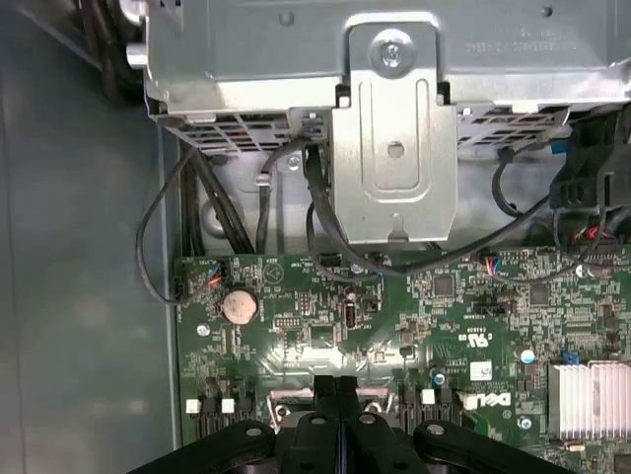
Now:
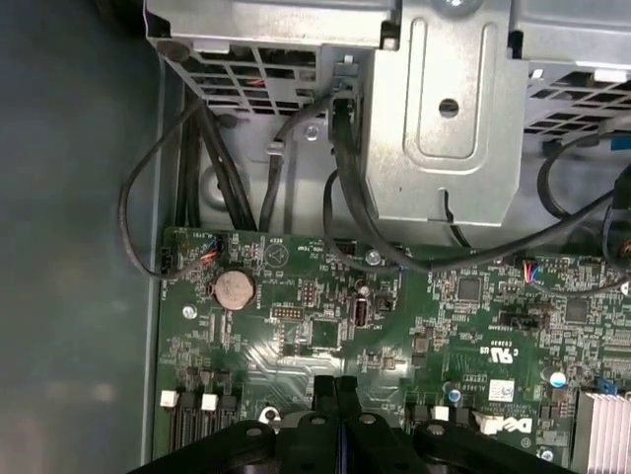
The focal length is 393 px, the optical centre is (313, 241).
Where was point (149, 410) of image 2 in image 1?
[176, 417]
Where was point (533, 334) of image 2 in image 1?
[504, 319]
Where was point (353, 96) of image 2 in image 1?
[321, 139]
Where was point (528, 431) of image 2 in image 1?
[508, 403]
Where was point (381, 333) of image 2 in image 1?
[370, 331]
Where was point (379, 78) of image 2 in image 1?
[337, 131]
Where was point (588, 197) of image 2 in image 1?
[539, 194]
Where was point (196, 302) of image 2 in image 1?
[208, 321]
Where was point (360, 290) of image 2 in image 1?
[348, 297]
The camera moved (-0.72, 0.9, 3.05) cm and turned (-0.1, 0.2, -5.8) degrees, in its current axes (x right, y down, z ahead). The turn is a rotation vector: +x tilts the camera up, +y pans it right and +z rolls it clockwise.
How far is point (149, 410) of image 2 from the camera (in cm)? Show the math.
Match in image 1: (176, 417)
Lens distortion: small
Without the rotation = (176, 417) rotated by (0.1, -0.2, 5.8) degrees = (157, 402)
Parallax in x = 157 - 149 = 8 px, too small to triangulate
Depth ~ 20.4 cm
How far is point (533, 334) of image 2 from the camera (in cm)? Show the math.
Match in image 1: (504, 319)
Lens distortion: small
Without the rotation = (504, 319) rotated by (0.1, -0.2, 5.8) degrees = (493, 337)
Parallax in x = 493 - 533 = -40 px
Pixels from centre = 493 - 313 = 180 px
Depth = (focal length * move right - pixels from centre * move ahead) / parallax = (393 * (-0.72) - 180 * 3.05) / (-40) = (-282.96 - 549) / (-40) = -831.96 / (-40) = 20.8 cm
